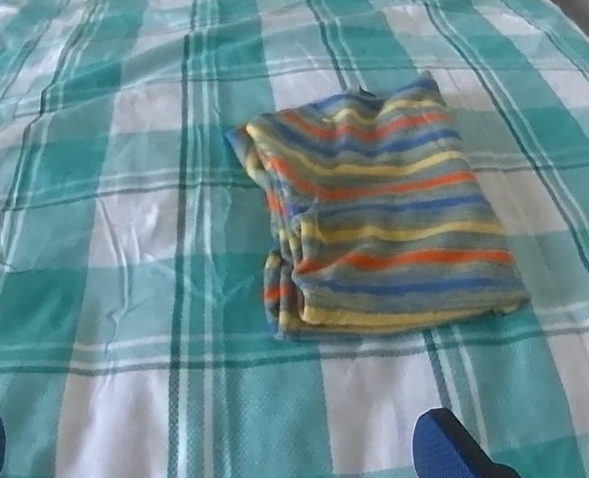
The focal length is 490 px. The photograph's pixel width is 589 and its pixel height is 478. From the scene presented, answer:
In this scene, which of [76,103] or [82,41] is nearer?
[76,103]

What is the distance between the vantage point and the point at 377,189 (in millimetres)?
397

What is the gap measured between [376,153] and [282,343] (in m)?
0.196

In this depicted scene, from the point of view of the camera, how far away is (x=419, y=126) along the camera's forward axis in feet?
1.440

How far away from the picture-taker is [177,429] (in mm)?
280

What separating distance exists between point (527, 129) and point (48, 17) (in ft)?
2.464

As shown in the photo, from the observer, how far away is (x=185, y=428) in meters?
0.281

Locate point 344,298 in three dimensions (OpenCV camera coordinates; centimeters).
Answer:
(3.3, 3.8, 31.7)

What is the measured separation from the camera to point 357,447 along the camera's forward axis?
0.278 metres

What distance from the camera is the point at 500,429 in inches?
11.19

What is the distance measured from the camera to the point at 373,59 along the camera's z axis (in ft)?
1.821

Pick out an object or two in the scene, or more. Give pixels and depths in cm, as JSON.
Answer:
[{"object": "small striped garment", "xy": [381, 212], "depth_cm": 37.5}]

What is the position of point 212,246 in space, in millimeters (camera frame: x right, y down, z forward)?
(-63, 6, 374)

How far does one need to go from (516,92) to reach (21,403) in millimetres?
585

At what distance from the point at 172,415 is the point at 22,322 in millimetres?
143

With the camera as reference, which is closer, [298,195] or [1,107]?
[298,195]

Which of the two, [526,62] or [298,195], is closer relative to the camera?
[298,195]

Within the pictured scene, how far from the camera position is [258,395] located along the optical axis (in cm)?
29.8
